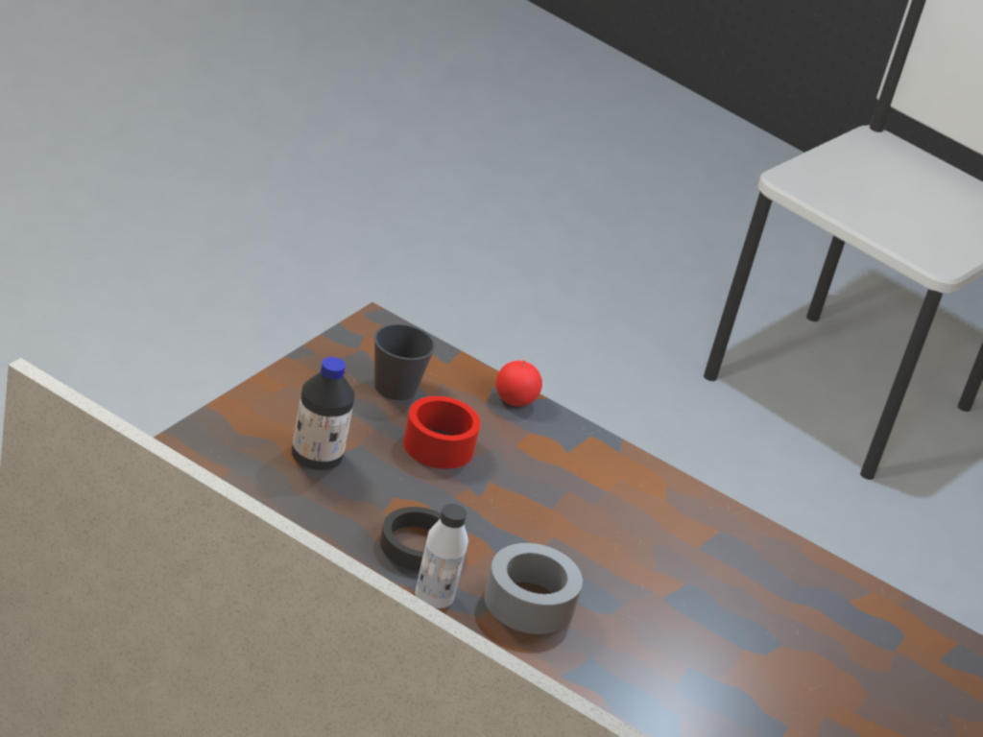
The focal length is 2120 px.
**From this vantage point, how far off is the bottle at x=323, y=417? Give it in metres. Leave out the unit.**
2.69

**Which is the more distant of the cup at x=400, y=360 and pixel x=875, y=477?**
pixel x=875, y=477

**please estimate depth for pixel x=673, y=461
Give it in metres. Leave out the unit.**
3.97

**Distance of the bottle at x=323, y=417 relative to the cup at x=400, y=360? Give it in metres. Leave out the unit.**
0.19

**Camera-to-pixel x=714, y=513 range? Give it in metres. Leave out the unit.**
2.83

**What distance separates pixel x=548, y=618 from the camera? Give it in metres. Leave out the unit.**
2.55

**Could you tell me how far apart pixel x=306, y=411 and pixel x=382, y=494 really are? Give it in metres. Leave out the unit.**
0.15

**Report the depth value at pixel x=382, y=494. Give it in metres. Leave out the unit.**
2.73

